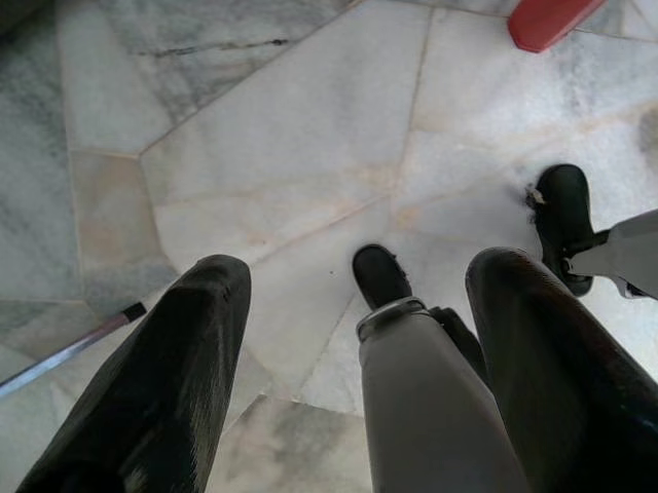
how far away is the marble floor located at <257, 154> from the camera in this shot -> 63.8 cm.
Range to point <381, 248>? -> 64.4 cm.
Figure out whether point <195, 349> or point <50, 149> is nearer the camera. -> Point <195, 349>.
